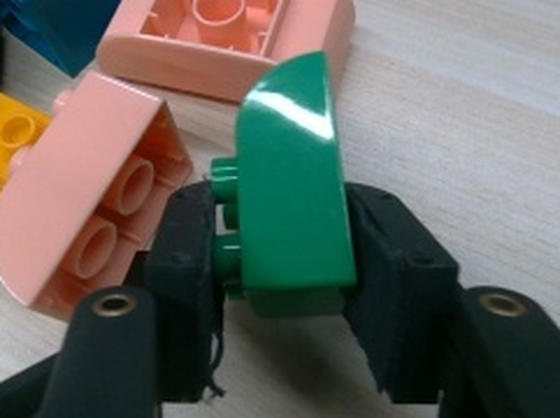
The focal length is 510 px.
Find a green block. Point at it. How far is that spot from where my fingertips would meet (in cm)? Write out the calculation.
Where the fingertips would meet: at (276, 219), depth ≈ 11.2 cm
Green block: at (282, 258), depth ≈ 8.1 cm
Ahead = object depth − fingertip depth = 8.1 − 11.2 = -3.1 cm
Right of the fingertips ≈ -0.1 cm
Down from the fingertips ≈ 0.4 cm
Distance = √(ahead² + right² + down²) = √((-3.1)² + (-0.1)² + 0.4²) = 3.1 cm
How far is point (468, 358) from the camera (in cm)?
6.3
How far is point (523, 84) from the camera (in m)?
0.131
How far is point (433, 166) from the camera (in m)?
0.124
